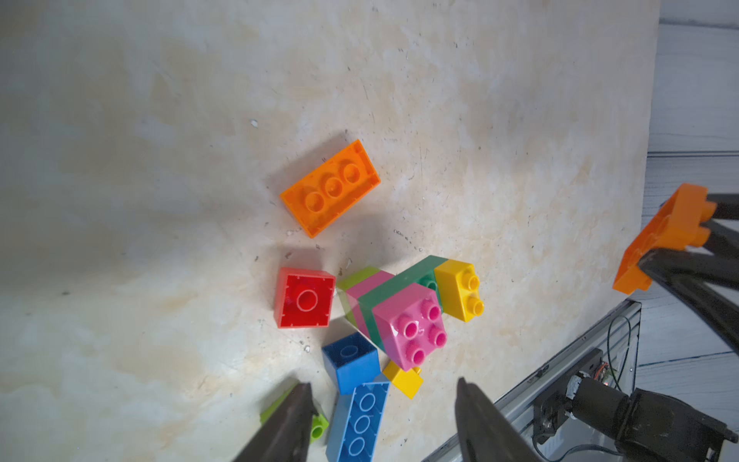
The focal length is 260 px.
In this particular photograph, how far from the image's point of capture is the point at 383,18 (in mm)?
187

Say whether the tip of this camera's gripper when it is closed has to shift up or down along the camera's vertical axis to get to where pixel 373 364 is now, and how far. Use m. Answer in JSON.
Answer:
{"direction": "down", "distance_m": 0.028}

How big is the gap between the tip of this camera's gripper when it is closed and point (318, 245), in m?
0.108

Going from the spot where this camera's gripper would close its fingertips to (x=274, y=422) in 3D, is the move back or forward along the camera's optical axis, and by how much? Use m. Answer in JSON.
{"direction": "back", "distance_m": 0.024}

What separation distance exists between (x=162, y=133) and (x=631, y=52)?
0.613 m

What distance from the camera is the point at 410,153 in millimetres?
212

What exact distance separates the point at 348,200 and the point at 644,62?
588 mm

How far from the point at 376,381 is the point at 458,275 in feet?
0.330

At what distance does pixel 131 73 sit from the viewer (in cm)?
12.5

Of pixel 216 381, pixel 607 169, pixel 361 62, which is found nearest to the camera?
pixel 216 381

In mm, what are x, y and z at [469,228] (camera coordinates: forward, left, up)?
(257, -91, 15)

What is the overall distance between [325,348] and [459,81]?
0.238 meters

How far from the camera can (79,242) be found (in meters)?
0.122

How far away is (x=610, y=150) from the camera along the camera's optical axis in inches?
15.81

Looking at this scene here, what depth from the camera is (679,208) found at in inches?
4.77

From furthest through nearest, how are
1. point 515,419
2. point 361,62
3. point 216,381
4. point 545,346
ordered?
point 545,346 → point 515,419 → point 361,62 → point 216,381

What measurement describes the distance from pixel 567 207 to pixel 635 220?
0.882 ft

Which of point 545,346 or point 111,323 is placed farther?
point 545,346

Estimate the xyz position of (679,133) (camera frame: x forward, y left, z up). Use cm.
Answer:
(47.8, -55.7, 19.5)

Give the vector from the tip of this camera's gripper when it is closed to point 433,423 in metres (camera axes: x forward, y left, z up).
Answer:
(0.167, -0.056, -0.119)

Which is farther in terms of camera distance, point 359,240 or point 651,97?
point 651,97

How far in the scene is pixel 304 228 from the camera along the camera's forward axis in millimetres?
162

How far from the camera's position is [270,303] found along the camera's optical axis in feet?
0.555

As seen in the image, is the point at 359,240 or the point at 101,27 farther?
the point at 359,240

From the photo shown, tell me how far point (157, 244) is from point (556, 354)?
0.481 meters

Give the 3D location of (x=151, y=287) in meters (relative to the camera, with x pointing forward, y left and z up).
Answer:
(0.137, 0.121, -0.021)

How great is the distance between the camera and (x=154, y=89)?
0.425ft
